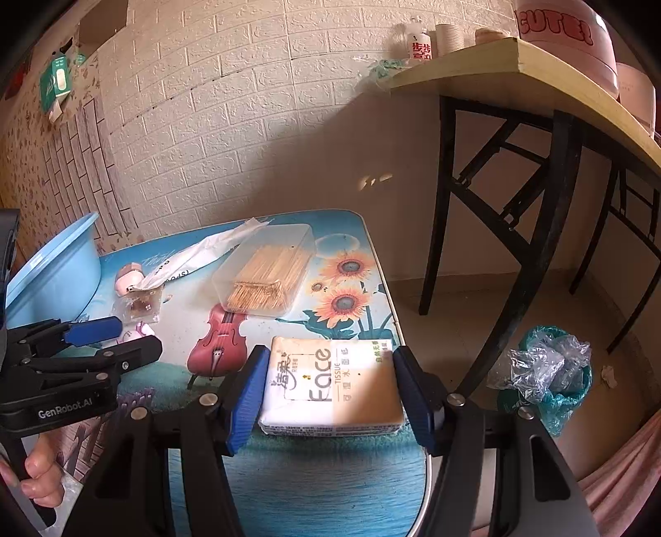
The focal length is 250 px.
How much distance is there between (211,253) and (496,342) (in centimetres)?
45.6

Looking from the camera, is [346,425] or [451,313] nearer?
[346,425]

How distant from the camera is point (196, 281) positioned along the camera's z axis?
22.9 cm

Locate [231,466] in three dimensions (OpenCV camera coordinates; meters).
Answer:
(-0.050, 0.092, 0.096)

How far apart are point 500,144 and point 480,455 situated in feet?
1.876

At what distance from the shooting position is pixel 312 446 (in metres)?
0.105

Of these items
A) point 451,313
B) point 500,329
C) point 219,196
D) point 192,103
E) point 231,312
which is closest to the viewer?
point 231,312

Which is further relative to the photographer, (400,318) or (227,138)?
(400,318)

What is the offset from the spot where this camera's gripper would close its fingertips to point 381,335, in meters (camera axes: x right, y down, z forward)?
(0.031, -0.003, 0.029)

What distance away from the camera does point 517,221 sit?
0.315 metres

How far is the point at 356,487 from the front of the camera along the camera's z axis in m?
0.086

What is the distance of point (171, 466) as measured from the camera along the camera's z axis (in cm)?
9.0

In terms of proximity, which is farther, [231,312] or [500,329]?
[500,329]

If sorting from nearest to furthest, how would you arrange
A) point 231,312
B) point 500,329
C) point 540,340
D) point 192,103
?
1. point 231,312
2. point 500,329
3. point 540,340
4. point 192,103

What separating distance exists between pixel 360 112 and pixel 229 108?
35.9cm

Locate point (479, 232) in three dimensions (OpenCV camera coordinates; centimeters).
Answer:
(52.3, -18.2, 76.9)

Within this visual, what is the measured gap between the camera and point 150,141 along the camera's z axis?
55.9cm

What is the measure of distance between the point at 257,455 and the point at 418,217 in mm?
777

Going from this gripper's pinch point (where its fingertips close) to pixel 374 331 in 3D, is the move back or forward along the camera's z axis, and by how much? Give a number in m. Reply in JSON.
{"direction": "forward", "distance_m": 0.032}

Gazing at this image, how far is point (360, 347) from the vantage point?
0.121 meters

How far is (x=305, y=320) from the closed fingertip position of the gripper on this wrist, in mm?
51

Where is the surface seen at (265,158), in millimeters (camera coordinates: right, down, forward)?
(-187, -354, 637)

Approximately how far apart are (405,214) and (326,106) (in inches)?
15.73

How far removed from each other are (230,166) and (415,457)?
775 millimetres

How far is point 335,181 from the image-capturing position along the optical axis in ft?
2.248

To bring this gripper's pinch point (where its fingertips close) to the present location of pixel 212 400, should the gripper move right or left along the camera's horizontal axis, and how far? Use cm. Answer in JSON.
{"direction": "left", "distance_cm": 4.2}

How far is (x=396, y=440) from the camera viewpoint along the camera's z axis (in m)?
0.103
